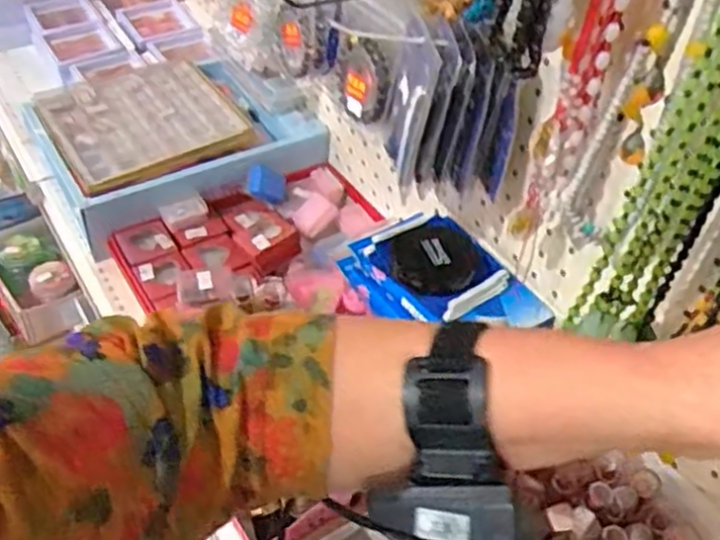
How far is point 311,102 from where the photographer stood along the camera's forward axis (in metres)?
0.83

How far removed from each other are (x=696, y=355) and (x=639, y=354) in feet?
0.07

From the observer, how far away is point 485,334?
1.040 feet

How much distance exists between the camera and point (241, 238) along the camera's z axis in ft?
2.38

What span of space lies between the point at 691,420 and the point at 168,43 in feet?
2.75

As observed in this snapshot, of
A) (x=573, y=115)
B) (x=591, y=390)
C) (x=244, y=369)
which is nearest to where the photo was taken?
(x=591, y=390)

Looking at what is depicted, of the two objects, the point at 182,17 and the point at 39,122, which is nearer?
the point at 39,122

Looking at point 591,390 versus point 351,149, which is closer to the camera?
point 591,390

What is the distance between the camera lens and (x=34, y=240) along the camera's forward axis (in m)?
1.11

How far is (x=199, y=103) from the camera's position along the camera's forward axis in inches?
31.87

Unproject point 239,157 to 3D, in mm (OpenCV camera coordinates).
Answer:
(-127, -119, 774)

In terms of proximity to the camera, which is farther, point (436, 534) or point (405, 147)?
point (405, 147)

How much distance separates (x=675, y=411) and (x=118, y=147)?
24.60 inches

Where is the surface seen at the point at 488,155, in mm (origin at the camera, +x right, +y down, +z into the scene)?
(98, -88, 573)

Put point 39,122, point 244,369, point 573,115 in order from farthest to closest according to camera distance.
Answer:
point 39,122 → point 573,115 → point 244,369

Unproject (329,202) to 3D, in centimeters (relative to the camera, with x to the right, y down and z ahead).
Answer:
(-3.2, -7.3, 79.0)

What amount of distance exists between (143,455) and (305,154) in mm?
559

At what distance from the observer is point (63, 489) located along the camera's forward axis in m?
0.27

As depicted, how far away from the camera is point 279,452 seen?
0.33 m

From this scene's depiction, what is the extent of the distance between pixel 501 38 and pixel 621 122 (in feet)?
0.28

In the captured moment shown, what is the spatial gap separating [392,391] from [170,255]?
1.496ft

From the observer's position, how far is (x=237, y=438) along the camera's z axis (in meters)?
0.33

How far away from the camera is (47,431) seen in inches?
10.66
